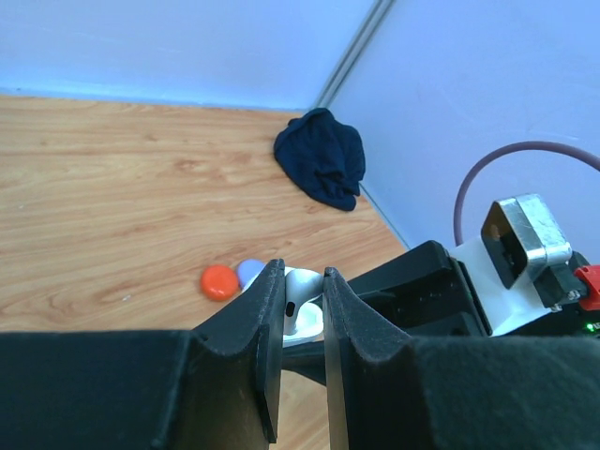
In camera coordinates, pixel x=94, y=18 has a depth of 520 millimeters.
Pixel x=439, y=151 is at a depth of 756 millimeters.
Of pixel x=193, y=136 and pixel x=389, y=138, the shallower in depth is pixel x=193, y=136.
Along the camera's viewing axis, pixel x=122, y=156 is 539 millimeters out.
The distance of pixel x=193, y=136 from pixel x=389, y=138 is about 436 millimeters.
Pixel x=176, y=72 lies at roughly 663 millimeters from the camera.
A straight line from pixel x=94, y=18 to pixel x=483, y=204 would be 724 millimeters long.
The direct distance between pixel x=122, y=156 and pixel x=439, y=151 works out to 592 millimeters.
